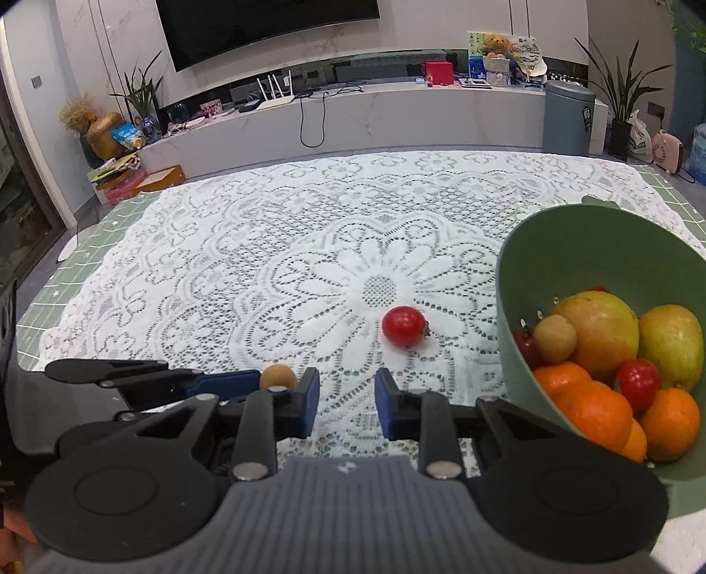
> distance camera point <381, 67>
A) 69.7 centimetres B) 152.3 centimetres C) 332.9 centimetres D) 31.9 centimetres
B
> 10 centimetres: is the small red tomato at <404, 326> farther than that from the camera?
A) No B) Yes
B
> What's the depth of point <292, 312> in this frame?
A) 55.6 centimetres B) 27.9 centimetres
B
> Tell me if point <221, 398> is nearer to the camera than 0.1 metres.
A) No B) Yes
A
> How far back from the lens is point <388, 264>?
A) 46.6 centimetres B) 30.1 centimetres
B
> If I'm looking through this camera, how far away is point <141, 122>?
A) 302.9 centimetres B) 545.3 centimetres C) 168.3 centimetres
C
